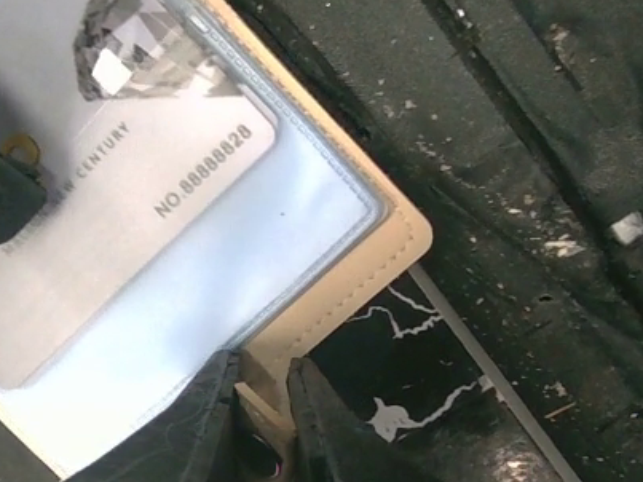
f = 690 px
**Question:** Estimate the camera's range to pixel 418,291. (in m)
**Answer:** That's 0.142 meters.

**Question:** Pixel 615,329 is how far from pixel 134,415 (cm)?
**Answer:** ~10.6 centimeters

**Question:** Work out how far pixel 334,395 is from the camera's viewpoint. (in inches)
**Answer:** It's 4.5 inches away.

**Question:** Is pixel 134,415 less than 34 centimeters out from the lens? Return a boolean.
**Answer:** True

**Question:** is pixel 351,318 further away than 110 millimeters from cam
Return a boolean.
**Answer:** True

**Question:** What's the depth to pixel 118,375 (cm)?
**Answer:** Depth: 15.0 centimeters.

